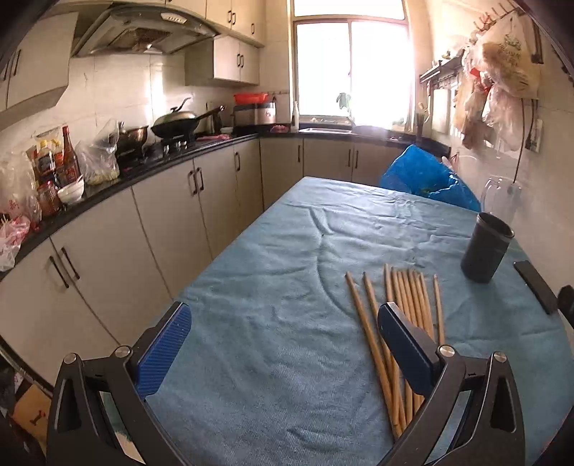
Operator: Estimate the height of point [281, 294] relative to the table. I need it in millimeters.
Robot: 0 mm
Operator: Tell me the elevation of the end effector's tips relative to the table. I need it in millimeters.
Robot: 106 mm
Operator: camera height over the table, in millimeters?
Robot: 206 mm
